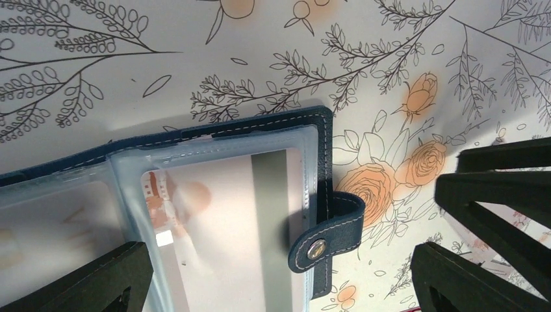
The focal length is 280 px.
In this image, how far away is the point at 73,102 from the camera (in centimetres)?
8.3

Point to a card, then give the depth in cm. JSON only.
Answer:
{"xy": [221, 214], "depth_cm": 10.1}

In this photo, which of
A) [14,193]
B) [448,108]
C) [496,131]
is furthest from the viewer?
[496,131]

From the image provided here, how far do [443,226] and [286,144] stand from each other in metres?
0.14

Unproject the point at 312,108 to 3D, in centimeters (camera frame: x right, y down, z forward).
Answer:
(1.4, -1.8, 11.1)

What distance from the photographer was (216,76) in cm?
9.5

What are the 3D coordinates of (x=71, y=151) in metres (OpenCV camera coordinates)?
(-0.065, -0.001, 0.088)

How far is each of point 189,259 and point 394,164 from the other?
104mm

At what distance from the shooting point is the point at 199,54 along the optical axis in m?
0.09

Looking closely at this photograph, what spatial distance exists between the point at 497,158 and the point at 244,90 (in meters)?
0.12

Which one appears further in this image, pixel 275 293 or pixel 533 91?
pixel 533 91

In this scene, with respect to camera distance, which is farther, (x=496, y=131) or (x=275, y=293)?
(x=496, y=131)

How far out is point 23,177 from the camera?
3.29 inches

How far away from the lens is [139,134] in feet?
0.31

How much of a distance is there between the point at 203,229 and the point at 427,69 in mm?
118

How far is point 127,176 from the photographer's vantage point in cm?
8.8

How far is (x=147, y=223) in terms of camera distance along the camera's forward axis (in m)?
0.09

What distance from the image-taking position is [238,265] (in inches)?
4.38
